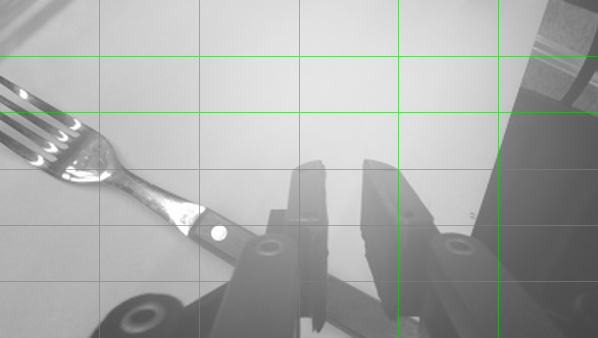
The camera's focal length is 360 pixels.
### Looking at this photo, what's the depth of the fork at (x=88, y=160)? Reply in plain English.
I'd estimate 14.8 cm.

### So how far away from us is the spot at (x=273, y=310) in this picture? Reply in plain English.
5.1 cm.

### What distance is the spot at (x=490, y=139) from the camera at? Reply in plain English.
Approximately 16.8 cm.

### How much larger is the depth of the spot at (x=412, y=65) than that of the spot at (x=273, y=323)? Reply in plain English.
Estimated 13.4 cm.

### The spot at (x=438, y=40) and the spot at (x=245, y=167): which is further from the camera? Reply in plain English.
The spot at (x=438, y=40), by depth.

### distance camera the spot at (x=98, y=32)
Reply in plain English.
17.6 cm or so.

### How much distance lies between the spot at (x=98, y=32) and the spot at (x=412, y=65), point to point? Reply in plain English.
Somewhere around 15.6 cm.

